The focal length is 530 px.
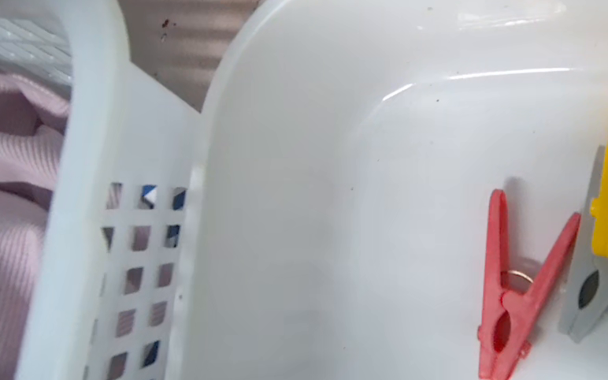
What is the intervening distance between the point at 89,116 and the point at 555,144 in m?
0.133

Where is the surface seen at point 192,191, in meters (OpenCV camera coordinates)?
(-0.029, -0.001, 0.166)

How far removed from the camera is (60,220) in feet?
0.438

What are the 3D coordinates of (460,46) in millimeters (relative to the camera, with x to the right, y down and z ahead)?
(53, -45, 171)

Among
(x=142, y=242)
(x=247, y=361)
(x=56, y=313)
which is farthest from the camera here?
(x=247, y=361)

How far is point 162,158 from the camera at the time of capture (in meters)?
0.158

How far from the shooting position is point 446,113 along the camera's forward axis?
0.609 feet

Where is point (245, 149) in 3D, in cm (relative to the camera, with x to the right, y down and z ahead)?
(-1.6, -1.2, 17.4)

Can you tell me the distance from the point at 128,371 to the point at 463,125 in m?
0.119

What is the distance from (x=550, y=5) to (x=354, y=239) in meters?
0.106

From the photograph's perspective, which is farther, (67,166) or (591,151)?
(591,151)

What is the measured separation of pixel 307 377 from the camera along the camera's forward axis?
0.203 metres

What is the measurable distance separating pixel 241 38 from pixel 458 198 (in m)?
0.087

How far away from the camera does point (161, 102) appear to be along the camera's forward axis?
0.155 m

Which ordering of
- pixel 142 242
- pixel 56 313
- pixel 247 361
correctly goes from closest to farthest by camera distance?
pixel 56 313 < pixel 142 242 < pixel 247 361

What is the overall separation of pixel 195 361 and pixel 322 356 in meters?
0.054

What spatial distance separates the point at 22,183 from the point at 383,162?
132mm

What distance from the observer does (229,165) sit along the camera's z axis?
171 millimetres

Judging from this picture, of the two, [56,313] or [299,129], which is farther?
[299,129]

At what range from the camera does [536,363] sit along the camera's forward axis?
0.166 metres

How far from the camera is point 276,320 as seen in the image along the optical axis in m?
0.192

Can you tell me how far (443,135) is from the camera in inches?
7.32
